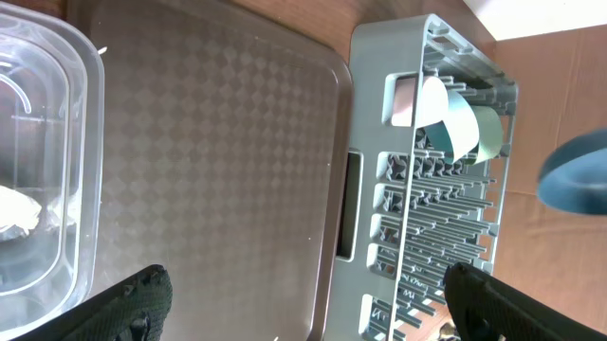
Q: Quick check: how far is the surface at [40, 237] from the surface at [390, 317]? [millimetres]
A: 365 mm
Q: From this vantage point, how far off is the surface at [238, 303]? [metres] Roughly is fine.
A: 0.33 m
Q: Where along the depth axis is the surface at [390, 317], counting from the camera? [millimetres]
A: 386 mm
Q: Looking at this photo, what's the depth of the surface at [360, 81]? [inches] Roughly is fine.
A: 16 in
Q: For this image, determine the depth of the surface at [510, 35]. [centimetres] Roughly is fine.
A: 80 cm
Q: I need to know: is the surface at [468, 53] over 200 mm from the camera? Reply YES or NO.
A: YES
